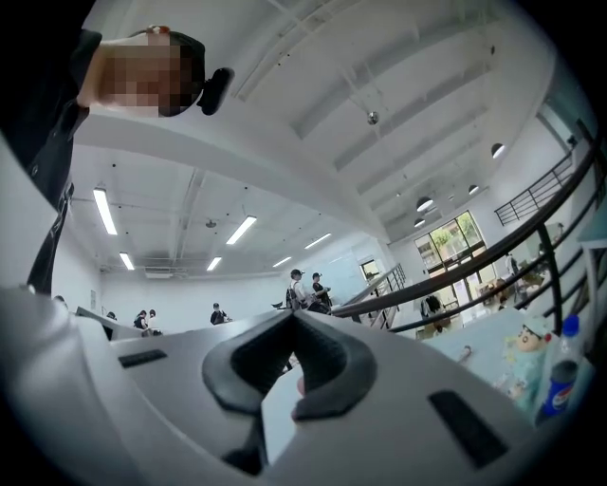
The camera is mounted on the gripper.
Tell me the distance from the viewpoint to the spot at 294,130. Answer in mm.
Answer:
2118 millimeters
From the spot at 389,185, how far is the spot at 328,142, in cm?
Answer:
300.1 centimeters
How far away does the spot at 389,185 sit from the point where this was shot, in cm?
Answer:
423.3 centimeters
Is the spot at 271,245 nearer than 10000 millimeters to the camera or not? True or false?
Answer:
True
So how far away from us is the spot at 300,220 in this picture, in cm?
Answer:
504.3 centimeters
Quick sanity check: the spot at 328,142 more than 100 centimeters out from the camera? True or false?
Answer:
True
